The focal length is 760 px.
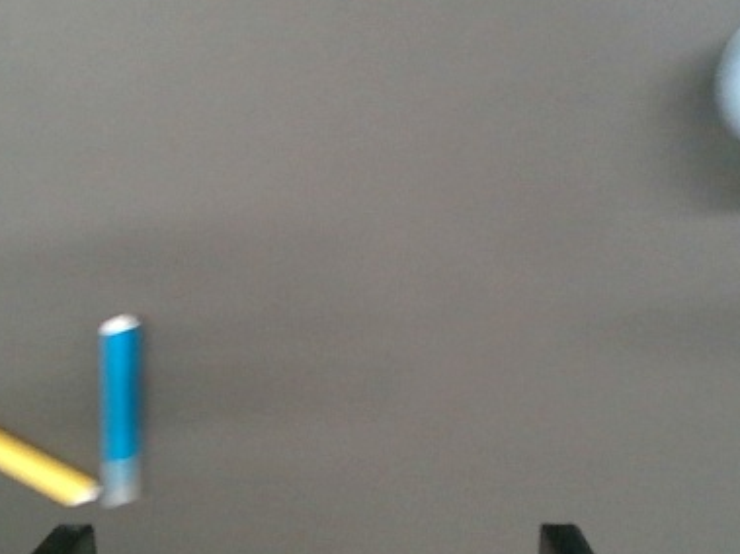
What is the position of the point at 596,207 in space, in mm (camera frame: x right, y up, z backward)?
(126, 38, -424)

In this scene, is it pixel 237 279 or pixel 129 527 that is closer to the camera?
pixel 237 279

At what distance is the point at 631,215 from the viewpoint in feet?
1.39

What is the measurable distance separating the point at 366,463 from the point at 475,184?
192mm

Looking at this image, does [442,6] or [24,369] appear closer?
[442,6]

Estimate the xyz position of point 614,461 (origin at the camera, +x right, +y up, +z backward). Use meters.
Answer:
(0.152, -0.116, -0.473)

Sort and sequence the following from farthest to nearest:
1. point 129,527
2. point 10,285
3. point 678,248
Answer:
point 129,527
point 10,285
point 678,248

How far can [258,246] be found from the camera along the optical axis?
44.1cm

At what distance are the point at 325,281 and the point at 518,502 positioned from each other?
192 millimetres

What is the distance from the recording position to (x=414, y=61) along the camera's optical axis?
0.40 metres

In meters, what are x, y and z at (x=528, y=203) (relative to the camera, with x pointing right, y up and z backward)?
(0.088, 0.041, -0.425)

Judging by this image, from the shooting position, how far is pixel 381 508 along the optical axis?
49.4cm

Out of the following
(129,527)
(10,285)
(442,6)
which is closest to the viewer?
(442,6)

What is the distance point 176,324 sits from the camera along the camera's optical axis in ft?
1.51

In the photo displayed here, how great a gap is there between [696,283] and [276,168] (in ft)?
0.81

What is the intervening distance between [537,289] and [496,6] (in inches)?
6.22

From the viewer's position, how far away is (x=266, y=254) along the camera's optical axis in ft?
1.45

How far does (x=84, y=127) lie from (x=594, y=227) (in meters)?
0.29

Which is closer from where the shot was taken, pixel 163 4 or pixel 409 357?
pixel 163 4

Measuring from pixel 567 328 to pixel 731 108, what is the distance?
0.486 ft

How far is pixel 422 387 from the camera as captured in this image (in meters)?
0.46

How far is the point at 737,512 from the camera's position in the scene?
1.577 feet

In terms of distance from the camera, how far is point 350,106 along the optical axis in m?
0.41
